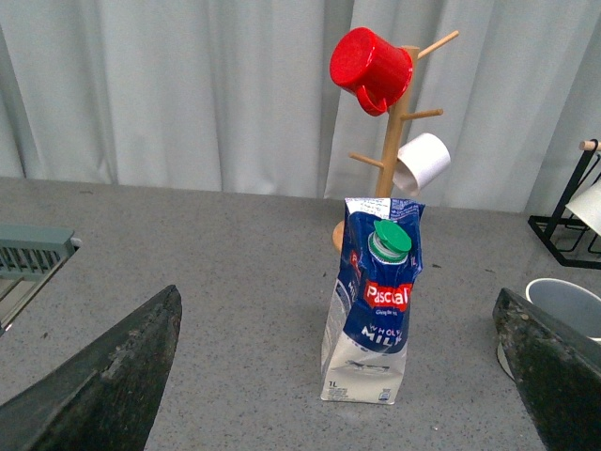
Give the pixel coordinates of the red mug. Write "unknown" for anything that's not in the picture.
369,68
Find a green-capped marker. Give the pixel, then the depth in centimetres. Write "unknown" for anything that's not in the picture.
unknown
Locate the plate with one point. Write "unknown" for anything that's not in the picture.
unknown
